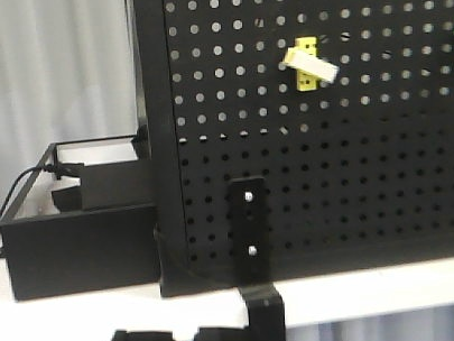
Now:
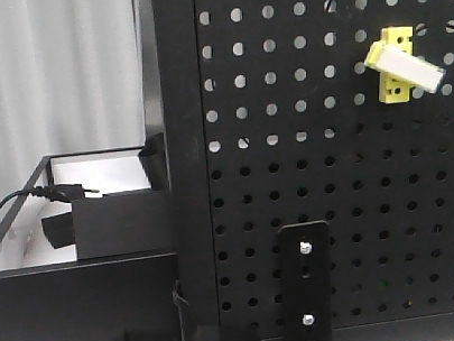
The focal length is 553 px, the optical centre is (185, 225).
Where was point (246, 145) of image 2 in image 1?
[203, 120]
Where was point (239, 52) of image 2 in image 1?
[196, 54]
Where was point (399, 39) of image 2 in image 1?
[307, 46]
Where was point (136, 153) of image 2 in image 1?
[129, 140]
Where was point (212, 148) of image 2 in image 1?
[179, 122]
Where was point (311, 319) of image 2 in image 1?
[254, 250]
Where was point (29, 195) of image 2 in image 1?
[42, 171]
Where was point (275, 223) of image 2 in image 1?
[226, 178]
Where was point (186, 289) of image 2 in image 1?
[163, 227]
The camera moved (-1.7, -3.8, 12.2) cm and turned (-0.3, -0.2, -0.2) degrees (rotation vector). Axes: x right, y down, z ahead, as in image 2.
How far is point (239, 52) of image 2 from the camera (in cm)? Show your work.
Same point in image 1: (196, 54)
Lens distortion: small
Corrected for the turn = (196, 54) rotated by (0.3, 0.2, 0.2) degrees = (199, 51)
Shift in x = 199 − 239 = -40 px
Pixels from centre = 199 − 185 = 14 px
Depth = (focal length × move right − pixels from centre × move ahead) ÷ shift = (553 × (-1.7) − 14 × 12.2) ÷ (-40) = (-940.1 − 170.8) ÷ (-40) = -1110.9 ÷ (-40) = 27.8 cm
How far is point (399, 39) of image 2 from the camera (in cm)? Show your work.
Same point in image 1: (307, 46)
Lens distortion: small
Corrected for the turn = (307, 46) rotated by (0.3, 0.2, 0.2) degrees = (310, 43)
Shift in x = 310 − 399 = -89 px
Pixels from centre = 310 − 185 = 125 px
Depth = (focal length × move right − pixels from centre × move ahead) ÷ shift = (553 × (-1.7) − 125 × 12.2) ÷ (-89) = (-940.1 − 1525) ÷ (-89) = -2465.1 ÷ (-89) = 27.7 cm
